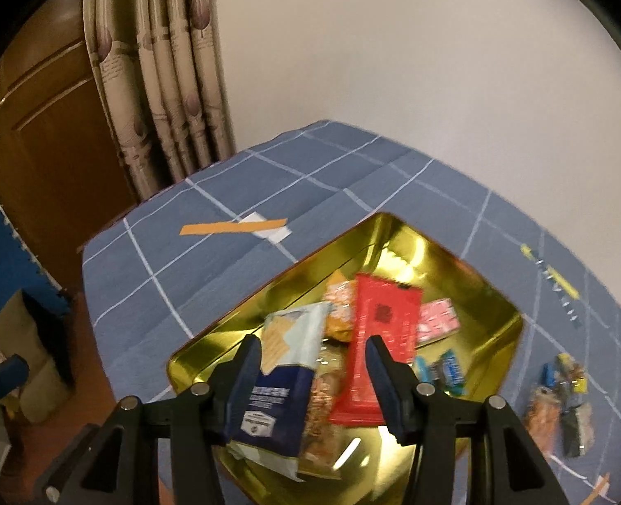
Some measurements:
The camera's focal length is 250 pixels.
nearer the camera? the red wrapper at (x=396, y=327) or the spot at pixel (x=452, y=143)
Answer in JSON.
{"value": "red wrapper at (x=396, y=327)"}

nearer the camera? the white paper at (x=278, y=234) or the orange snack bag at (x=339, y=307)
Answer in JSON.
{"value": "orange snack bag"}

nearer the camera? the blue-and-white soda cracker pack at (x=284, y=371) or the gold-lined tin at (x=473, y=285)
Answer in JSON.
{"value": "blue-and-white soda cracker pack"}

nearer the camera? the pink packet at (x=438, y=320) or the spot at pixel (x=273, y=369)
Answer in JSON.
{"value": "spot at pixel (x=273, y=369)"}

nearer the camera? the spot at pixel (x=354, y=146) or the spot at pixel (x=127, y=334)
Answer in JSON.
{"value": "spot at pixel (x=127, y=334)"}

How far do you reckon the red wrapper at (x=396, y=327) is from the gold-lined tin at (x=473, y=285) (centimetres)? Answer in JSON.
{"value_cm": 9.3}

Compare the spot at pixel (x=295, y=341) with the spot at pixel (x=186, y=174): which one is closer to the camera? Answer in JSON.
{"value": "spot at pixel (x=295, y=341)"}

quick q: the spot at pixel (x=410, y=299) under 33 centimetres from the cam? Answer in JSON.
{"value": true}

